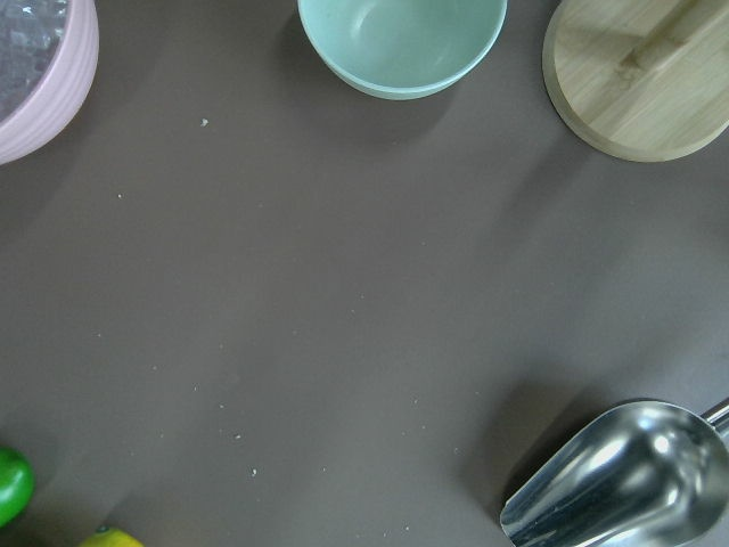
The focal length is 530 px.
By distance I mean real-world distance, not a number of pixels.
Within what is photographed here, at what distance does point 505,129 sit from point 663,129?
0.363 ft

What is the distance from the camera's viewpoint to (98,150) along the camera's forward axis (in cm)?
38.5

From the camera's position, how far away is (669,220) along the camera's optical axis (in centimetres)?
38.0

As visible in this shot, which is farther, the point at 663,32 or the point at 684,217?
the point at 684,217

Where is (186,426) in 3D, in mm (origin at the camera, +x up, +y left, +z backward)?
(-109, 126, -370)

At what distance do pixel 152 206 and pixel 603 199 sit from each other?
32.7 centimetres

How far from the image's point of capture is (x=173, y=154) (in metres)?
0.385

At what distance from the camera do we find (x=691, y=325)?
37.5 centimetres

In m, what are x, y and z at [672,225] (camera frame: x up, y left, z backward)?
(0.034, -0.222, -0.380)

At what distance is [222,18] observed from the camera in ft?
1.289

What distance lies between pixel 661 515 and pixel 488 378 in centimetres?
13.8

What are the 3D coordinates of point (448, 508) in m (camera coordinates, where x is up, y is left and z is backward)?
(-0.164, -0.057, -0.365)

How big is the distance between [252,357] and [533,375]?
0.199m

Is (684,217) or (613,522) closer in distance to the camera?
(613,522)

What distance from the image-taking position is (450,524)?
36.4cm

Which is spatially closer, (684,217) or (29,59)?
(29,59)

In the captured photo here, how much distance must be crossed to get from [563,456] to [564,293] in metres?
0.111

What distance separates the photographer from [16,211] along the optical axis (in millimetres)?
382

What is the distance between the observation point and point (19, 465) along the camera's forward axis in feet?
1.134

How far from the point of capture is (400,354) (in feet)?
1.224

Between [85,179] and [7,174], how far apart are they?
5.8cm
